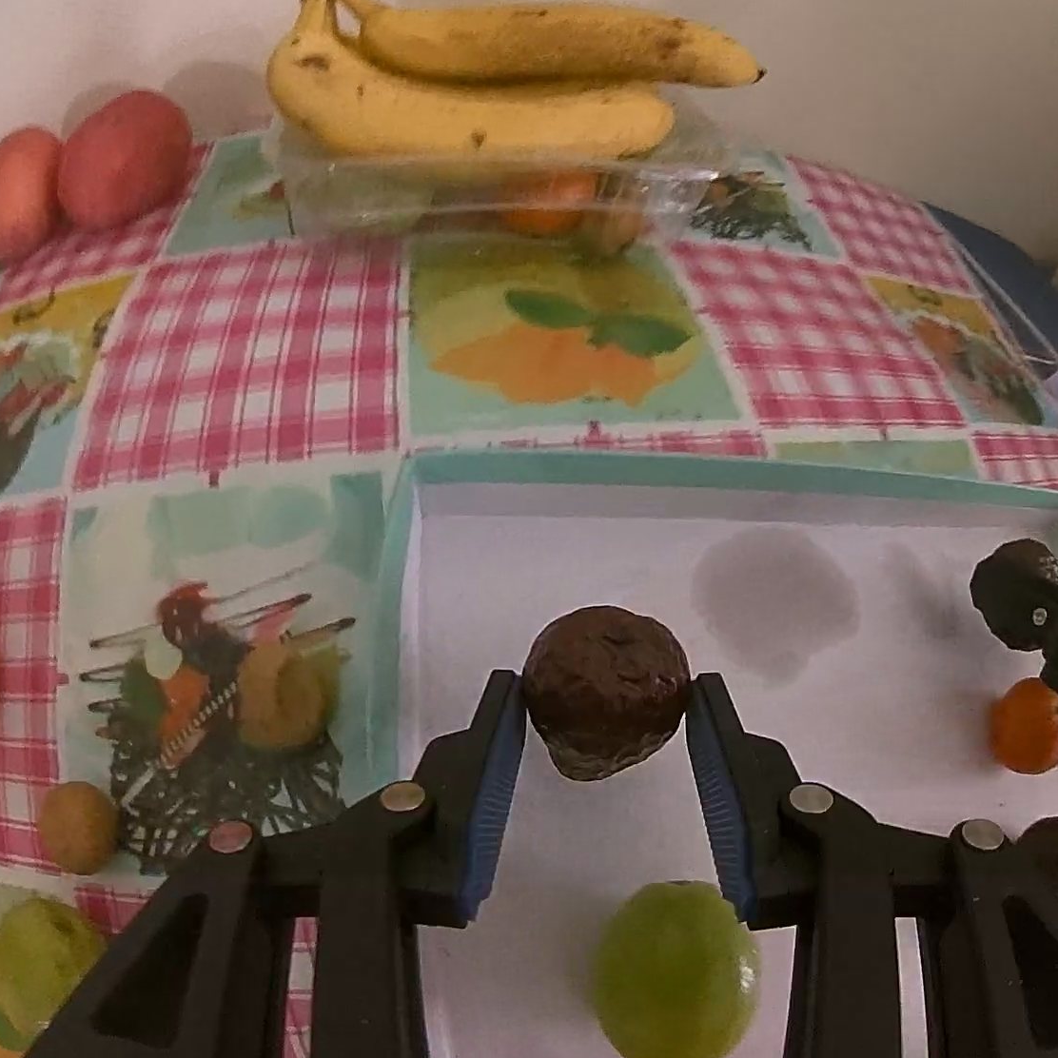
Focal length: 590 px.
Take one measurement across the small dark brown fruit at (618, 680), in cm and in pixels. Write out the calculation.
Actual size ~ 3.4 cm
Edge pixels: (533, 723), (682, 648)
Apparent size = sqrt((682 - 533)**2 + (723 - 648)**2) = 167 px
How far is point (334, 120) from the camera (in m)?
0.146
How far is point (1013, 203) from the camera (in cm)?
38.2
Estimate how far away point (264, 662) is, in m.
0.121
